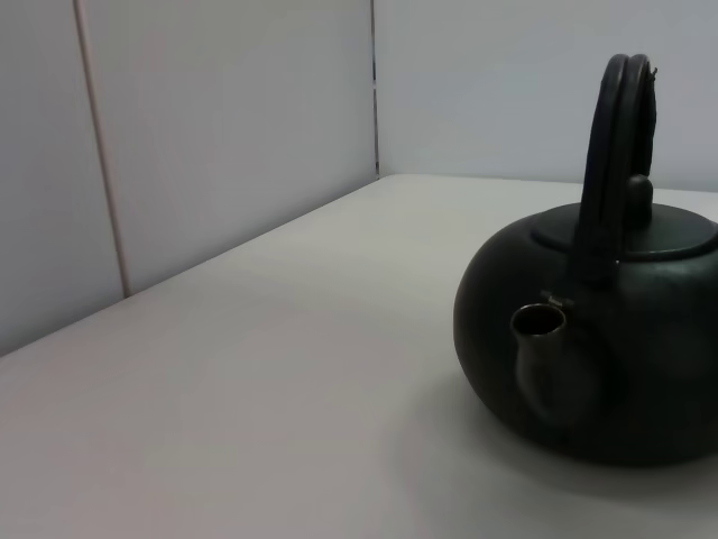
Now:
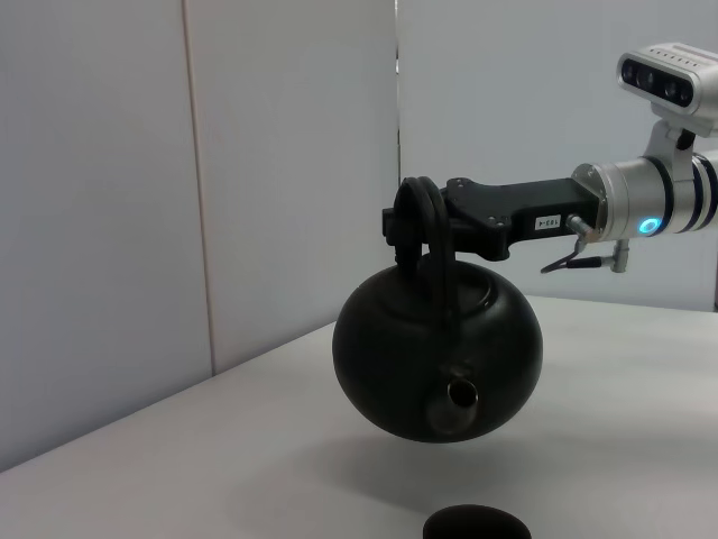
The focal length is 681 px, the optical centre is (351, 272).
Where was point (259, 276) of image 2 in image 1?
[186, 161]
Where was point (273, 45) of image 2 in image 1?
out of view
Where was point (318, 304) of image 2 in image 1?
[271, 198]
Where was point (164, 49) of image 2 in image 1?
out of view
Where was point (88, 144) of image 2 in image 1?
out of view
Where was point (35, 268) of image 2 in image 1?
out of view
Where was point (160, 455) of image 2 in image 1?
[25, 427]
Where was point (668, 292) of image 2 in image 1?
[709, 172]
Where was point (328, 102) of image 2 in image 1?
out of view
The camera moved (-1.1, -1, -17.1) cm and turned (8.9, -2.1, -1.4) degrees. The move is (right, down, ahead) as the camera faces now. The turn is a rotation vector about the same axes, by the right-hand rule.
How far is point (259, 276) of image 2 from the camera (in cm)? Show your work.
In image 1: (186, 161)
Lens distortion: small
Without the rotation = (186, 161) rotated by (-8.9, 2.1, 1.4) degrees = (216, 265)
Parallax in x = 216 − 259 = -43 px
Pixels from centre = 216 − 351 = -135 px
Depth = (focal length × move right − pixels from centre × move ahead) / parallax = (681 × (-1.1) − (-135) × (-17.1)) / (-43) = (-749.1 − 2308.5) / (-43) = -3057.6 / (-43) = 71.1 cm
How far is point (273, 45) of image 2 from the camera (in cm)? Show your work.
In image 1: out of view, so can't triangulate
Estimated depth ≈ 69.6 cm
